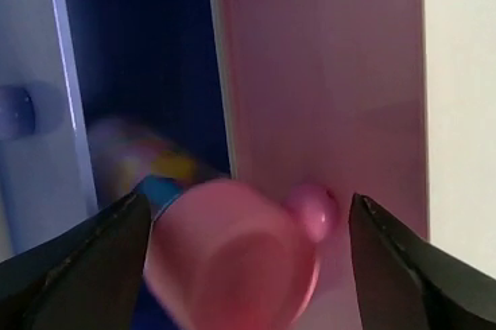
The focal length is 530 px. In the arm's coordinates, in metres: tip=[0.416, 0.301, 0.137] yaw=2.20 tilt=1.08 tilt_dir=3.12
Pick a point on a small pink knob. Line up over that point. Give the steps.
Small pink knob: pixel (310, 204)
Going straight down, the gripper lands at: (247, 206)
Offset right in the picture: about 0.023 m
Offset up in the picture: about -0.002 m
Picture right, in the arm's axes = (cos(yaw), sin(yaw)) = (cos(2.20), sin(2.20)) = (-0.589, 0.808)
Picture up, in the arm's axes = (-sin(yaw), cos(yaw)) = (-0.808, -0.589)
Move = offset right * picture right + offset up * picture up = 0.023 * (-0.589, 0.808) + (-0.002) * (-0.808, -0.589) = (-0.012, 0.020) m
Target = tip + move = (0.416, 0.301) + (-0.012, 0.020) = (0.404, 0.321) m
Distance to move = sqrt((-0.012)^2 + 0.020^2) = 0.023 m
Already lined up (within 0.02 m)? 0.023 >= 0.02, so no
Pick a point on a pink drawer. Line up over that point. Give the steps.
Pink drawer: pixel (321, 46)
Going straight down, the gripper lands at: (247, 206)
Offset right in the picture: about 0.022 m
Offset up in the picture: about 0.046 m
Picture right, in the arm's axes = (cos(yaw), sin(yaw)) = (cos(2.20), sin(2.20)) = (-0.589, 0.808)
Picture up, in the arm's axes = (-sin(yaw), cos(yaw)) = (-0.808, -0.589)
Move = offset right * picture right + offset up * picture up = 0.022 * (-0.589, 0.808) + 0.046 * (-0.808, -0.589) = (-0.050, -0.009) m
Target = tip + move = (0.416, 0.301) + (-0.050, -0.009) = (0.366, 0.292) m
Distance to move = sqrt((-0.050)^2 + (-0.009)^2) = 0.051 m
Already lined up (within 0.02 m)? 0.051 >= 0.02, so no
